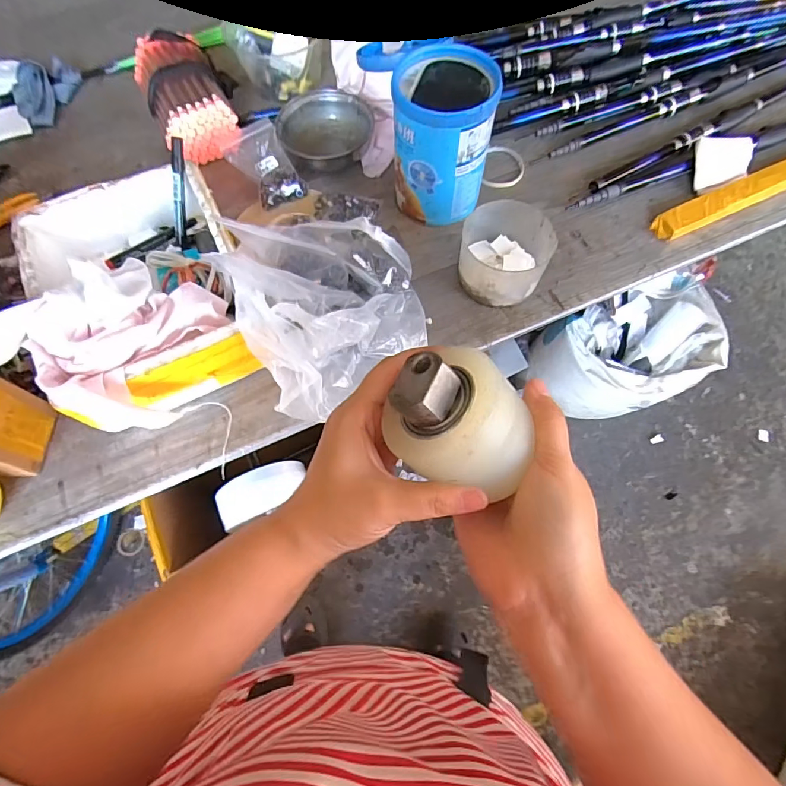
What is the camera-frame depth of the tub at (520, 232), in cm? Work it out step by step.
Opposite edges: (507, 199), (507, 307)
Real size across the view ≈ 14.3 cm
Apparent size = 307 − 199 = 108 px
Focal length ≈ 450 px
Depth = focal length × real size ÷ apparent size = 450 × 14.3 ÷ 108 = 59.6 cm
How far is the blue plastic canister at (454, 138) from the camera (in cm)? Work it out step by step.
Opposite edges: (447, 43), (447, 225)
Real size across the view ≈ 24.7 cm
Apparent size = 225 − 43 = 182 px
Depth = focal length × real size ÷ apparent size = 450 × 24.7 ÷ 182 = 61.1 cm
